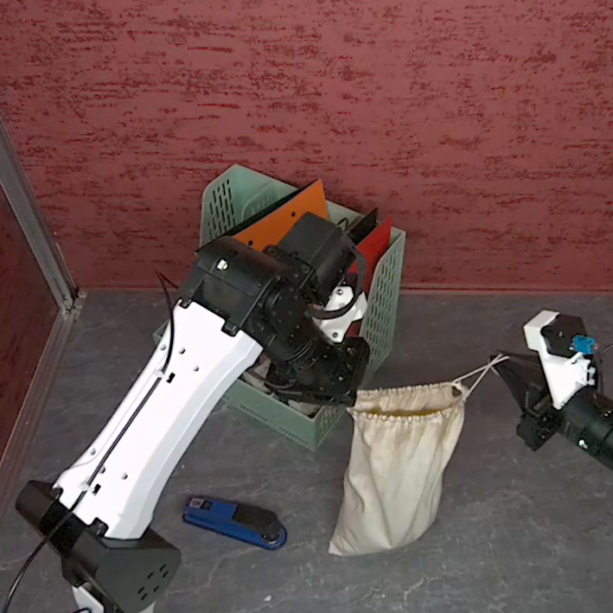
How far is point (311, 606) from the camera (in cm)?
85.7
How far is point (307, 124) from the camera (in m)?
0.985
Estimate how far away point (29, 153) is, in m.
1.032
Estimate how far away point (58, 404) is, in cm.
107.1
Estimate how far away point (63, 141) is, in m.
1.013
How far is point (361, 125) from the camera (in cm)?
98.6
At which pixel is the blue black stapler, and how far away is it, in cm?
(264, 527), 88.9 cm
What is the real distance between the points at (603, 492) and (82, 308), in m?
0.994
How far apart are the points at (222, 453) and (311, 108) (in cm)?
56.1
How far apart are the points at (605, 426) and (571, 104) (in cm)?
59.1
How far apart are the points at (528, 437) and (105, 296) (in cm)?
90.8
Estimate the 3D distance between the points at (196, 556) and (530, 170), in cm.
81.1
